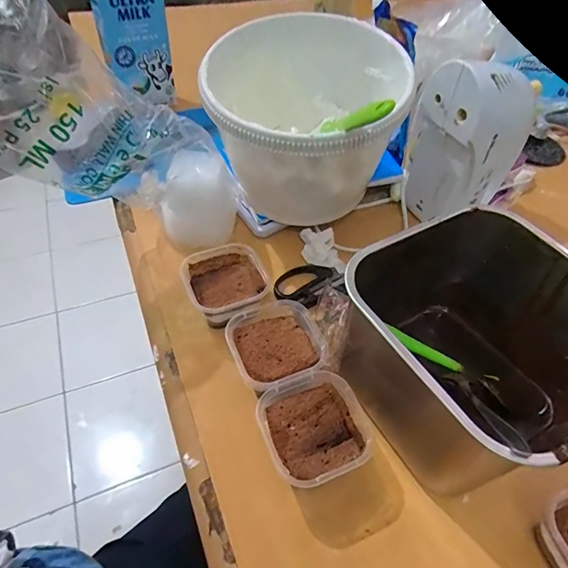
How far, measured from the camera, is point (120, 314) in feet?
4.76

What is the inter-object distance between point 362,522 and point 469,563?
0.08 meters

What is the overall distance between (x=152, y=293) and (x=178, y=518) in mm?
278

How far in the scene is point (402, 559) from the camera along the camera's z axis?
298 mm

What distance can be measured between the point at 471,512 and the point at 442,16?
99.0cm

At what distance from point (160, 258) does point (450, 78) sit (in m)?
0.36

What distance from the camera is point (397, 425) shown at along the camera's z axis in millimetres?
353

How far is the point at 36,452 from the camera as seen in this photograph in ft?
3.71

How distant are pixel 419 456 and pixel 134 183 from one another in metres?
0.44

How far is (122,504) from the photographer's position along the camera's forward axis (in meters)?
0.99

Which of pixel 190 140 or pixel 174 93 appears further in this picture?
pixel 174 93

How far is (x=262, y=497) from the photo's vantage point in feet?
1.04

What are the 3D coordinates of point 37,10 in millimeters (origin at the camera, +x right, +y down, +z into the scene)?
(-189, -209, 319)

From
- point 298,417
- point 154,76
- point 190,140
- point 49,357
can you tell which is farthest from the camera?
point 49,357

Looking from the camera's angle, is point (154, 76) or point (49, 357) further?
point (49, 357)

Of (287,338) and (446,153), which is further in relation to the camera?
(446,153)

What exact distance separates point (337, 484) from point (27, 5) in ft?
1.42

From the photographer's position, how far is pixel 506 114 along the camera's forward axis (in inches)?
16.33

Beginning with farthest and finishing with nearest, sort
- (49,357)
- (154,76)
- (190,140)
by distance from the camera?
(49,357) → (154,76) → (190,140)

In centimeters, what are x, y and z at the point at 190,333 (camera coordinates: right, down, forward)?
(-9.5, 5.0, 42.2)

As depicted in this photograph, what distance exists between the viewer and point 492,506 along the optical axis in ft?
1.05

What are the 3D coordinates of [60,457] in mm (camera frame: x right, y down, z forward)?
(-617, 480, 1152)

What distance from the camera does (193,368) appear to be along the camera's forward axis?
39.2 cm
